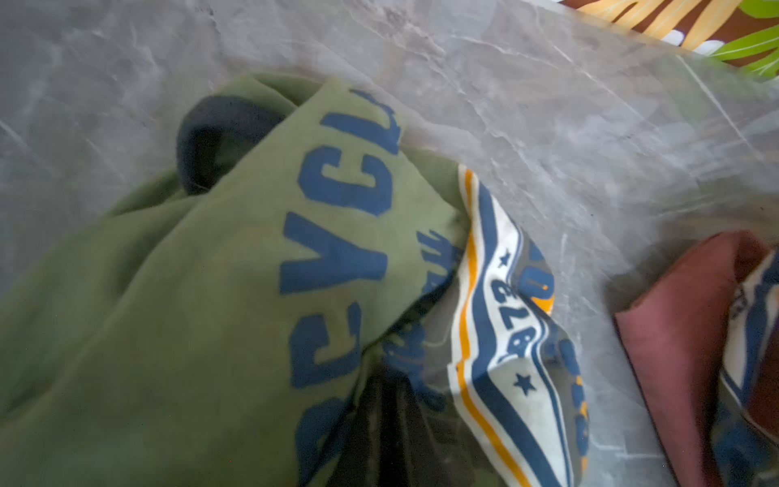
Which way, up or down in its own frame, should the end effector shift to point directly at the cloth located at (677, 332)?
down
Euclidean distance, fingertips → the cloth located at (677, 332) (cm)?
17.9 centimetres
